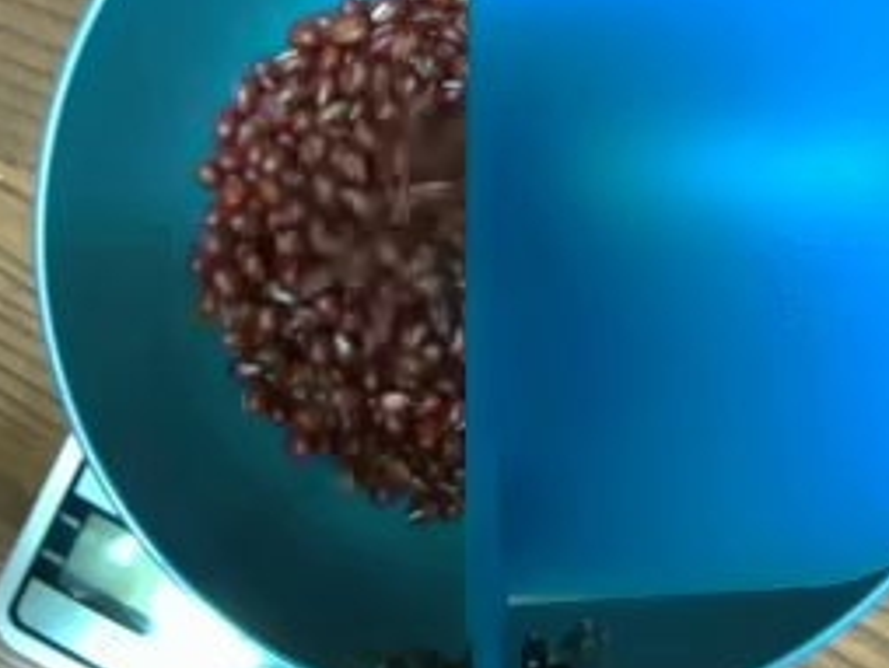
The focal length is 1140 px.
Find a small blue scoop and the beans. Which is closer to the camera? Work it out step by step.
Small blue scoop: at (764, 197), depth ≈ 8.8 cm
Beans: at (334, 246), depth ≈ 22.9 cm
Depths: 8.8 < 22.9
Closer to the camera: small blue scoop
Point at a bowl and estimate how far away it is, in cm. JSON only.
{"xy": [120, 57], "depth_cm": 19.5}
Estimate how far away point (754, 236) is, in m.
0.088
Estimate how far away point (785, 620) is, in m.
0.191
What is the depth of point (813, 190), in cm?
8.8
